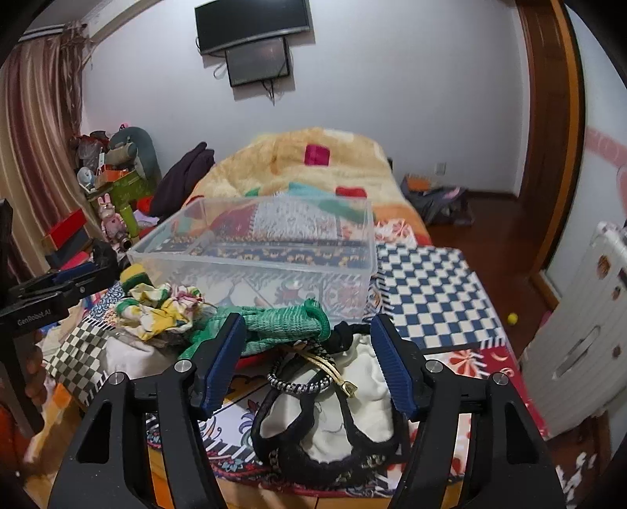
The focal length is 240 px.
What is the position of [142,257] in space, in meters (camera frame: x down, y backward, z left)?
(-0.003, -0.214, 0.173)

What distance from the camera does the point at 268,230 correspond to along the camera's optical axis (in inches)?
14.26

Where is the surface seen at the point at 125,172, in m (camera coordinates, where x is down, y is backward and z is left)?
(-0.656, -1.345, 1.344)

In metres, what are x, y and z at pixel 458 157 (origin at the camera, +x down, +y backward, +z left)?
(-0.786, -1.463, -1.158)

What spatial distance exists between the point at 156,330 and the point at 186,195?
33.98 inches

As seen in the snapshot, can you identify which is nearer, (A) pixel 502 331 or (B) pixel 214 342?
(B) pixel 214 342

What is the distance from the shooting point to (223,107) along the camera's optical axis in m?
1.36

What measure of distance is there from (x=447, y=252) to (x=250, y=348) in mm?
296

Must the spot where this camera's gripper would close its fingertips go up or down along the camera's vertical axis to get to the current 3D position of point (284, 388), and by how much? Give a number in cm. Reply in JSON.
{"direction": "down", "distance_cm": 4.8}

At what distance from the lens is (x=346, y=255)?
1.060ft

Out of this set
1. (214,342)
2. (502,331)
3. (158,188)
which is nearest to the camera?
(214,342)

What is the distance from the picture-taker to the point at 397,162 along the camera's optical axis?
5.133 feet

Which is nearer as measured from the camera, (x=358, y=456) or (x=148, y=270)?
(x=358, y=456)

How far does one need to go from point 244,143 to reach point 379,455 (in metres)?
1.78

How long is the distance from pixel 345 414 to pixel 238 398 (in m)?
0.09

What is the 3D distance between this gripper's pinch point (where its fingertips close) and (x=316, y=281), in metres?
0.06

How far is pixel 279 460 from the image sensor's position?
0.321 feet

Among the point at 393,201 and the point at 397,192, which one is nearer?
the point at 393,201

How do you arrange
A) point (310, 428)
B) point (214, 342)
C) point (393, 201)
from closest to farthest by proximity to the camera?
point (214, 342), point (310, 428), point (393, 201)

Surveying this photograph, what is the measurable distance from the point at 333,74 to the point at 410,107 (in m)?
0.56

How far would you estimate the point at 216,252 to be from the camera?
1.153ft

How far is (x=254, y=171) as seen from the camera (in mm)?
801

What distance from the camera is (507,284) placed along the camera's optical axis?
92.8 centimetres

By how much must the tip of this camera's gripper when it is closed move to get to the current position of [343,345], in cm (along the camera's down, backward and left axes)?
(2.7, -4.3, -2.6)

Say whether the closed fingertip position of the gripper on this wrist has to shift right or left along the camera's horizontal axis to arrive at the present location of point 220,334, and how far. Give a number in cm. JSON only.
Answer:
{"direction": "left", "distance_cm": 3.6}

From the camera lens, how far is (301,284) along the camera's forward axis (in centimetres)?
19.2

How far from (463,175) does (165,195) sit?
199.7 cm
